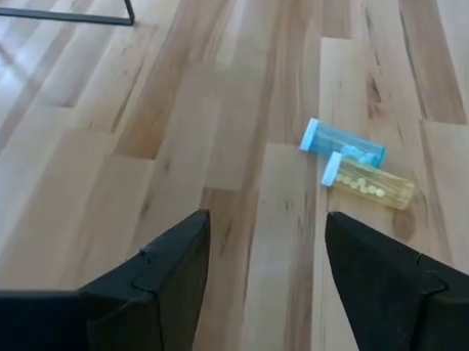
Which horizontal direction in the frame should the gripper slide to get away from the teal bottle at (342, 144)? Left
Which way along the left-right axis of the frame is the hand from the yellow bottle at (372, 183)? Left
